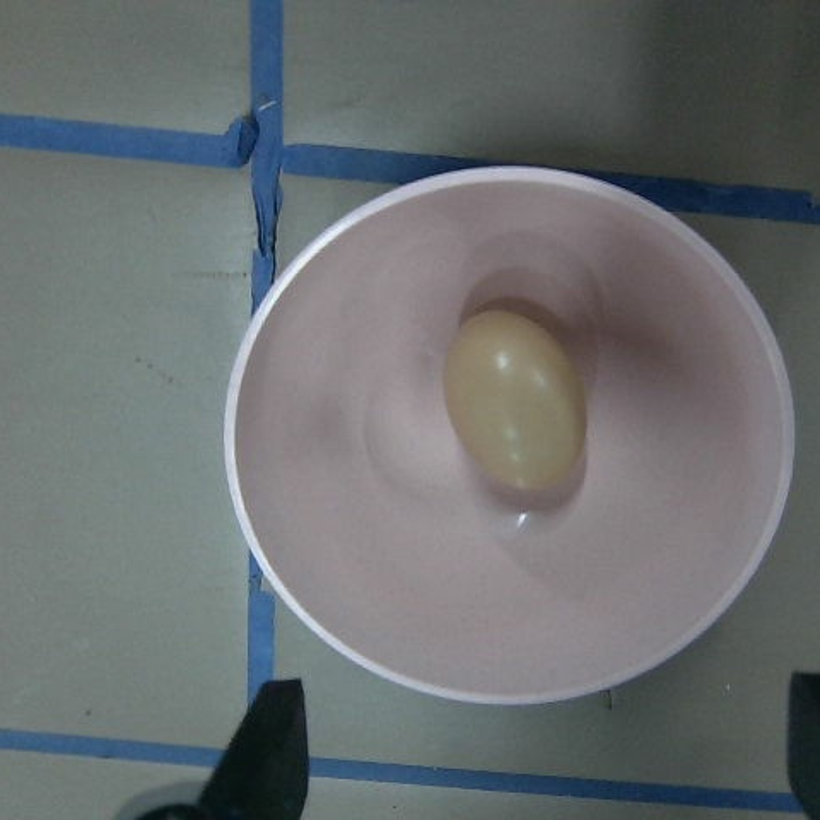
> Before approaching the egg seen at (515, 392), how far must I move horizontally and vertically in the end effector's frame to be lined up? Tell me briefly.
Go 0.2cm to the left and 5.5cm up.
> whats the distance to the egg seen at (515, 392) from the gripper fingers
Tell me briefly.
Close to 10.2cm.
